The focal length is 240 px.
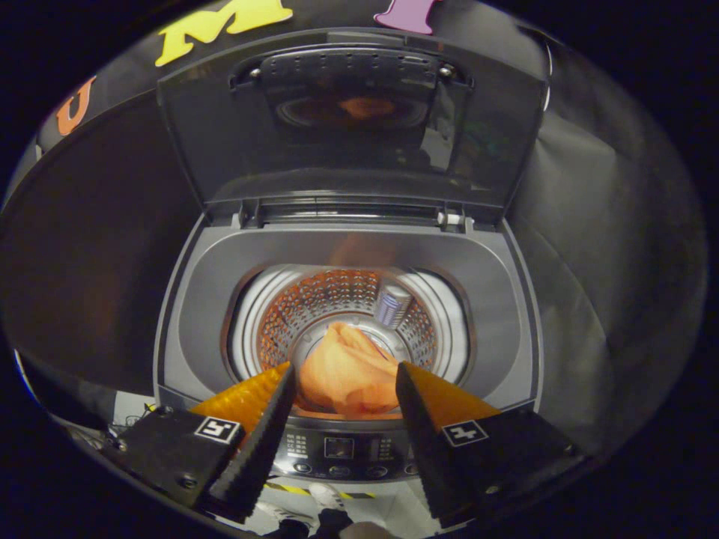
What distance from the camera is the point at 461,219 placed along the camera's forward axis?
0.239 metres

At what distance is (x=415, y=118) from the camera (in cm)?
16.2

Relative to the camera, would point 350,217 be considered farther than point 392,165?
Yes

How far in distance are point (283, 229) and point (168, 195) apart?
0.170m

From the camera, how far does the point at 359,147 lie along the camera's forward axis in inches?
7.63

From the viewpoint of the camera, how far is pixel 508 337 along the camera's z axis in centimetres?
19.4

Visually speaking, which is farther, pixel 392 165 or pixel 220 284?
pixel 220 284

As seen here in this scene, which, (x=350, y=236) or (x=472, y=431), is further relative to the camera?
(x=350, y=236)

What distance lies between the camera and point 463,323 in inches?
10.18

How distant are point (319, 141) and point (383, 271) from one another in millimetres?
179

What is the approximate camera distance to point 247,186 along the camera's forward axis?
228 mm

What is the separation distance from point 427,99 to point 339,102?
0.238 ft

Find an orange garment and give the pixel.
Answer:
(347, 370)

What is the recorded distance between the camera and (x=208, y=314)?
220mm

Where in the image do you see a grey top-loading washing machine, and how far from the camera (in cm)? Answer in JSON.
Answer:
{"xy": [198, 314], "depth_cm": 20.8}

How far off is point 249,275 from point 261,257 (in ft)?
0.105

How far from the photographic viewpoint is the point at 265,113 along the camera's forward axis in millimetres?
155

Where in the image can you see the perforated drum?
[317,307]

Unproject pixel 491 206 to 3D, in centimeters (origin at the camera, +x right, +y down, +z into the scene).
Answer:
(14.6, -8.1, 22.9)

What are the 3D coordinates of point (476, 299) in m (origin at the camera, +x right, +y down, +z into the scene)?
(0.132, 0.038, 0.248)
